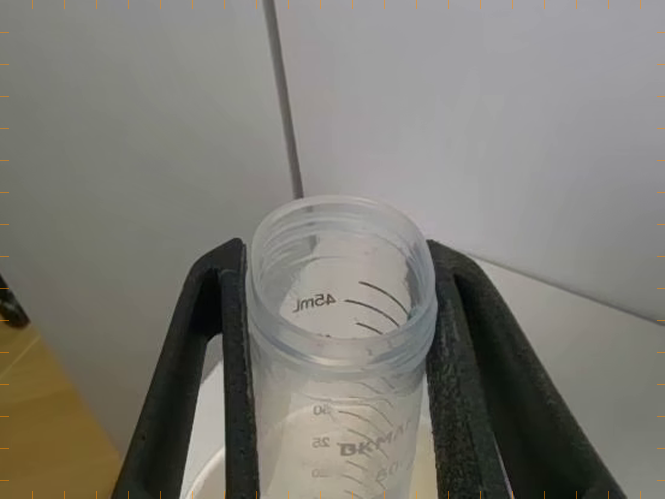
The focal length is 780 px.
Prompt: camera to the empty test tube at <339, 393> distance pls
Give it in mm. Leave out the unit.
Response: 116

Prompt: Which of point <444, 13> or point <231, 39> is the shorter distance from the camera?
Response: point <444, 13>

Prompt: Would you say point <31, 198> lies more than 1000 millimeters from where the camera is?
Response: No

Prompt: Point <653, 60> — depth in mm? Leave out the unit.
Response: 249

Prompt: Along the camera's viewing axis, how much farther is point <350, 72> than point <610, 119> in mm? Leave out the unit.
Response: 50

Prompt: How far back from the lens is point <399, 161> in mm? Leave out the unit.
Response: 343

